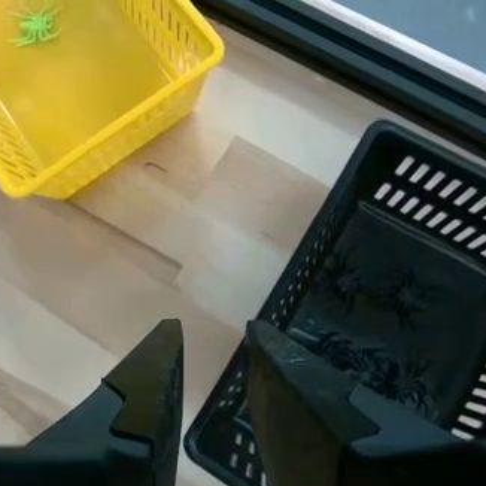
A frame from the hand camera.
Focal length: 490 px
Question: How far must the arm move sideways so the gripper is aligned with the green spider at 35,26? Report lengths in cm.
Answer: 9.3cm to the left.

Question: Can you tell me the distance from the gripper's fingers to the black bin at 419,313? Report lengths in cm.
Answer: 16.0cm.

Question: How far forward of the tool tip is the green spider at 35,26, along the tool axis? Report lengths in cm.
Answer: 21.1cm.

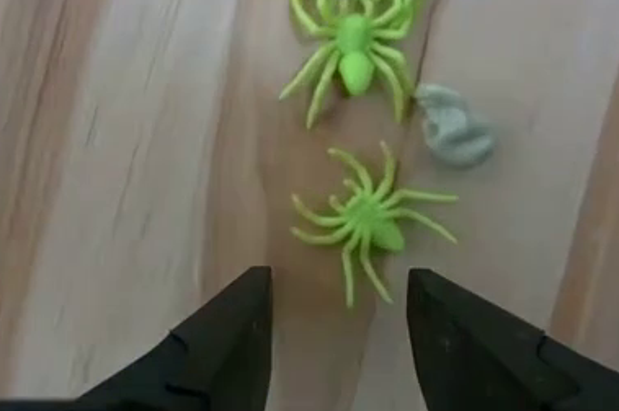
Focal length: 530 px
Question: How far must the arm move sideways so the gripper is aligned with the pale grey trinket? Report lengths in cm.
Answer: 2.5cm to the right.

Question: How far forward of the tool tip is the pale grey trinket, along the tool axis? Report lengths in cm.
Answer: 1.3cm.

